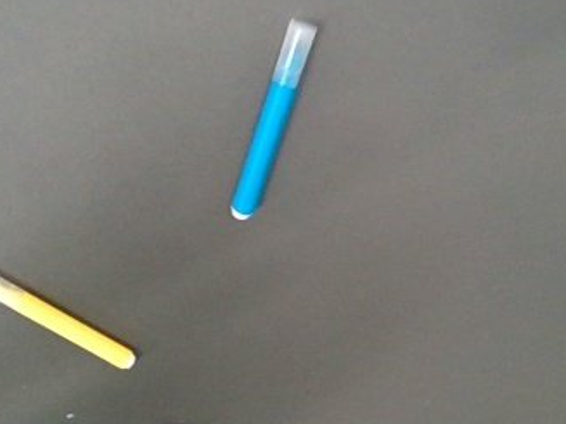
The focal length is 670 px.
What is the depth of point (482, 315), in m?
0.515
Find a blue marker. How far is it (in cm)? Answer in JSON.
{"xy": [300, 32], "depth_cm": 37.9}
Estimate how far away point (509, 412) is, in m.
0.585
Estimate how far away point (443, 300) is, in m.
0.505
